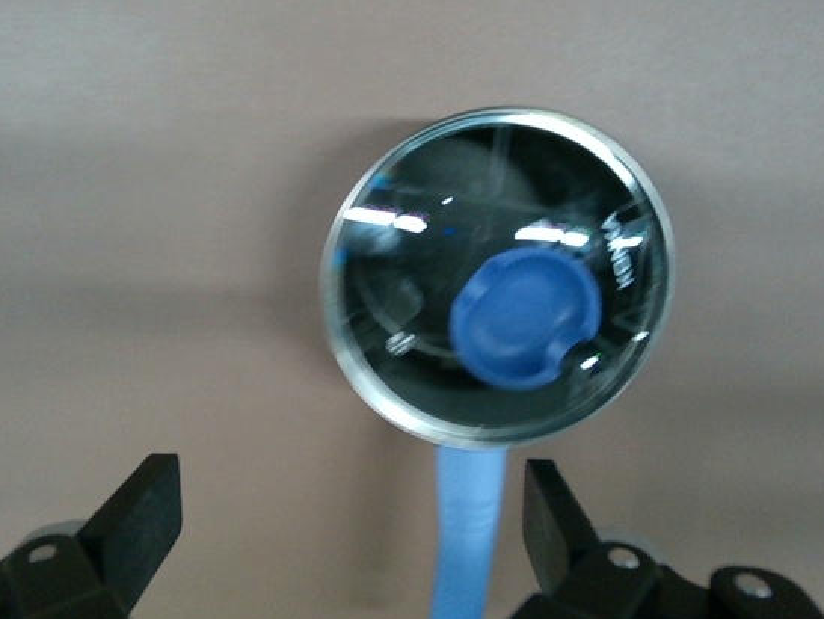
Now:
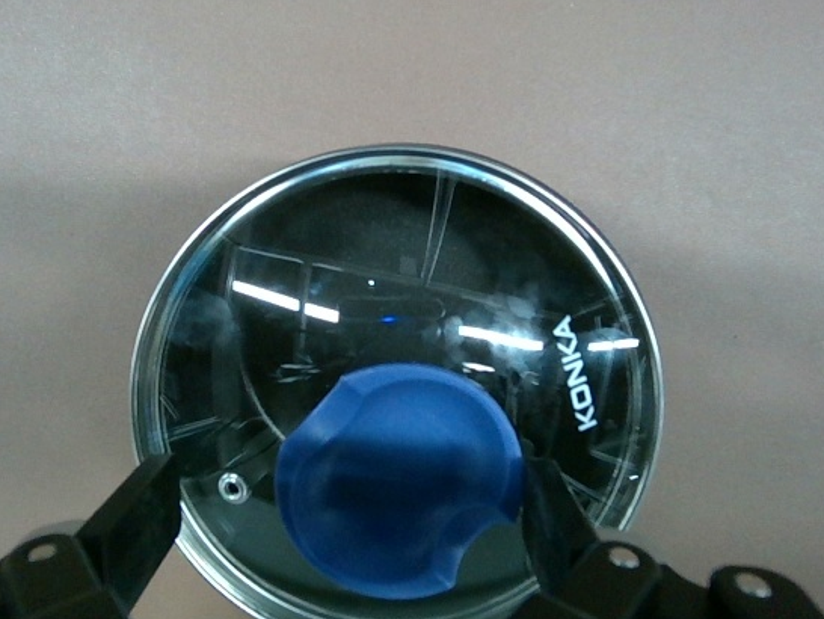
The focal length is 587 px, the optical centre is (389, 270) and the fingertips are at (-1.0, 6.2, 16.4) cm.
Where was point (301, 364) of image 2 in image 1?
[434, 260]
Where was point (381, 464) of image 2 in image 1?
[517, 306]
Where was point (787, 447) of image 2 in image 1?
[756, 301]
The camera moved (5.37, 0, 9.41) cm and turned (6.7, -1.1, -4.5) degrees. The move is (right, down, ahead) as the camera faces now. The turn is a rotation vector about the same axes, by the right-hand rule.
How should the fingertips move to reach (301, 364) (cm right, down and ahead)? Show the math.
Match in image 1: (434, 260)
Lens distortion: small
Corrected for the turn = (434, 260) rotated by (-6.7, 1.1, 4.5) degrees = (444, 333)
Disparity in x = 444 − 301 = 143 px
Pixels from centre = 444 − 389 = 55 px
Depth = (focal length × move right − pixels from centre × move ahead) ÷ disparity = (587 × 5.37 − 55 × 9.41) ÷ 143 = (3152.19 − 517.55) ÷ 143 = 2634.64 ÷ 143 = 18.4 cm
Right of the camera = (x − centre x) × depth ÷ focal length = (301 − 389) × 18.4 ÷ 587 = -2.8 cm
Down from the camera = (y − centre y) × depth ÷ focal length = (364 − 270) × 18.4 ÷ 587 = 2.9 cm
From the fingertips = (right, down, depth) − fingertips = (-2.8, 2.9, 18.4) − (-1.0, 6.2, 16.4) = (-1.8, -3.3, 2.0) cm
Between the fingers? no
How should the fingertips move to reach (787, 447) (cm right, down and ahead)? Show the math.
Match in image 1: (756, 301)
Lens distortion: small
Corrected for the turn = (756, 301) rotated by (-6.7, 1.1, 4.5) degrees = (772, 402)
Disparity in y = 402 − 447 = -45 px
Pixels from centre = 402 − 270 = 132 px
Depth = (focal length × move down − pixels from centre × move ahead) ÷ disparity = (587 × 0 − 132 × 9.41) ÷ (-45) = (0 − 1242.12) ÷ (-45) = -1242.12 ÷ (-45) = 27.6 cm
Right of the camera ≈ 18.9 cm
Down from the camera ≈ 8.4 cm
From the fingertips = (right, down, depth) − fingertips = (18.9, 8.4, 27.6) − (-1.0, 6.2, 16.4) = (19.9, 2.2, 11.2) cm
Between the fingers? no
